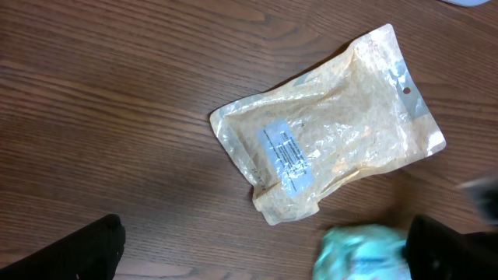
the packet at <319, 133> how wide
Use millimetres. roughly 132 millimetres
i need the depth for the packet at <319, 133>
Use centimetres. 26.2 centimetres or so.
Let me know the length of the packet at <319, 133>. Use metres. About 0.221 metres, I think.
